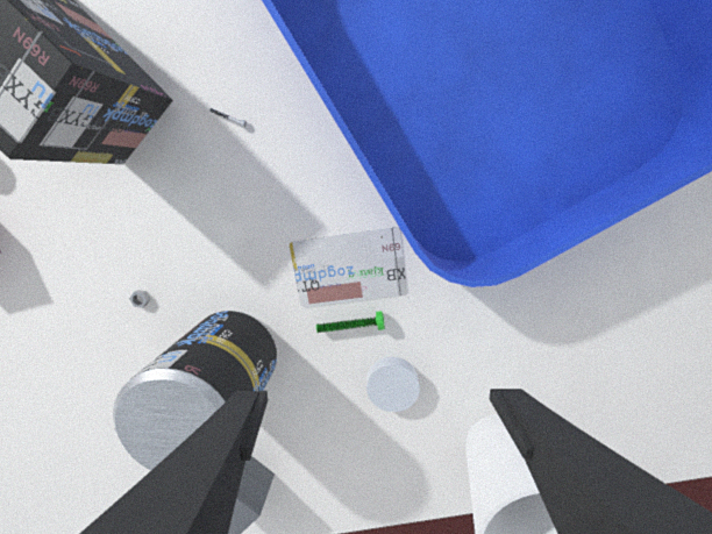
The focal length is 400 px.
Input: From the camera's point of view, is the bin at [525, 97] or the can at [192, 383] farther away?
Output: bin
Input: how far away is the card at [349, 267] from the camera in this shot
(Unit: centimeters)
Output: 30.8
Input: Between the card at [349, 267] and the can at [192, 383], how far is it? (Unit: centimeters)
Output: 14.2
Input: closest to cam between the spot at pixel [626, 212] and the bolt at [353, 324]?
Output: spot at pixel [626, 212]
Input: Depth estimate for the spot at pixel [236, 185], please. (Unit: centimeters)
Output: 30.0
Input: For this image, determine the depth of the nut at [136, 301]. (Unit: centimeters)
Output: 32.2
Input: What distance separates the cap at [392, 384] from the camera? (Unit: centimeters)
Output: 31.3
